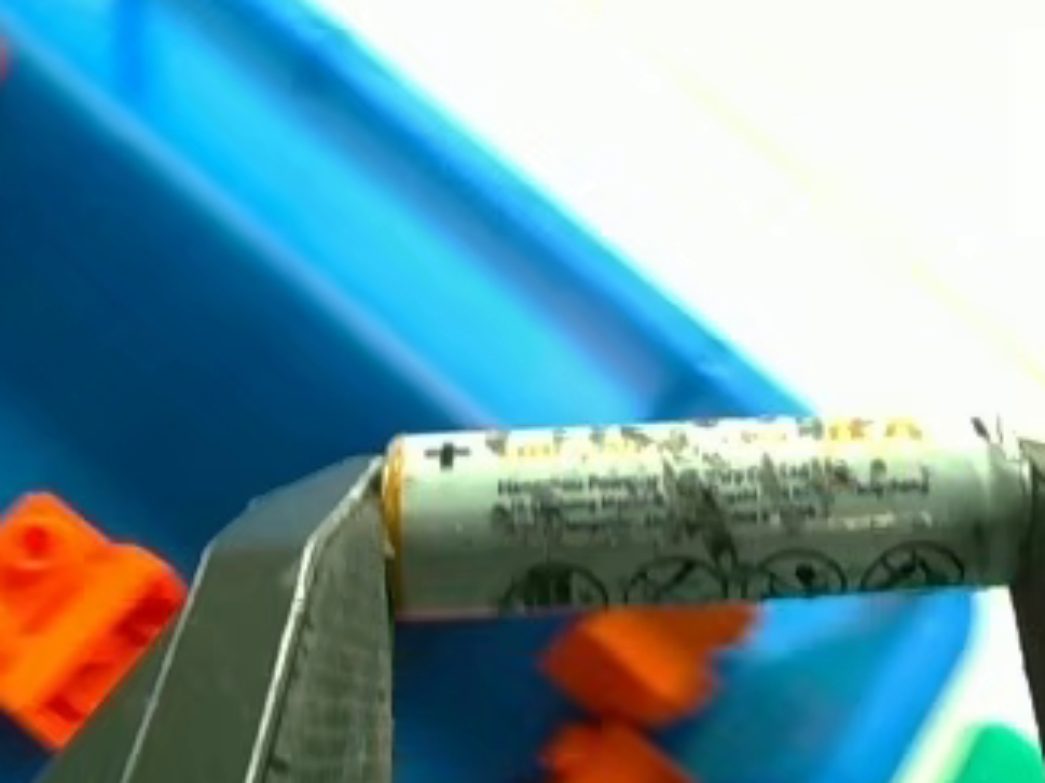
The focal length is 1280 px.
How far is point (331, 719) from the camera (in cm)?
7.4
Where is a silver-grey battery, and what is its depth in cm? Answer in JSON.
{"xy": [700, 519], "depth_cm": 9.6}
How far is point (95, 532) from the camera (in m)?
0.20
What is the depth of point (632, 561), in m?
0.10
